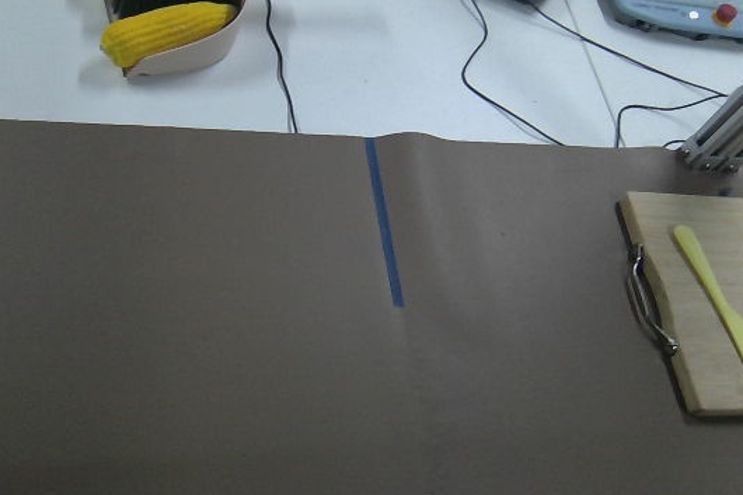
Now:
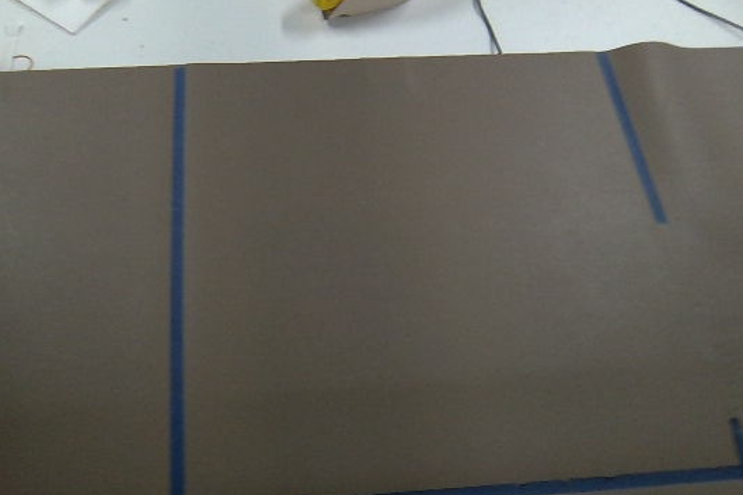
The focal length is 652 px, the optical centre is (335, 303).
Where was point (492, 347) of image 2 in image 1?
[213, 424]
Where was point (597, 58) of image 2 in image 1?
[365, 143]
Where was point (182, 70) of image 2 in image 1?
out of view
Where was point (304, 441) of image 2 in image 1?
out of view
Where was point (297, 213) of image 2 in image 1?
[32, 279]
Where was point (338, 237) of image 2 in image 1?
[72, 306]
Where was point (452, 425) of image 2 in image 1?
out of view
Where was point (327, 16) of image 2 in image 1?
[126, 73]
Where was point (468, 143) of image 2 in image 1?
[224, 218]
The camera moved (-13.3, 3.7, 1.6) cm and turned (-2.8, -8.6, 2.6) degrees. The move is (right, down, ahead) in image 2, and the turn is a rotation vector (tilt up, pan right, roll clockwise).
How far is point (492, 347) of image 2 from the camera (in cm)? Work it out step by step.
Same point in image 1: (213, 424)
Lens distortion: small
Corrected for the turn = (213, 424) rotated by (2.8, 8.6, -2.6) degrees = (318, 393)
Parallax in x = 318 - 492 = -174 px
Pixels from centre = 318 - 335 = -17 px
Depth = (focal length × move right - pixels from centre × move ahead) / parallax = (652 × (-13.3) - (-17) × 1.6) / (-174) = (-8671.6 - (-27.2)) / (-174) = -8644.4 / (-174) = 49.7 cm
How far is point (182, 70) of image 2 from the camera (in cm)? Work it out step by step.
Same point in image 1: out of view, so can't triangulate
Estimated depth ≈ 59.6 cm
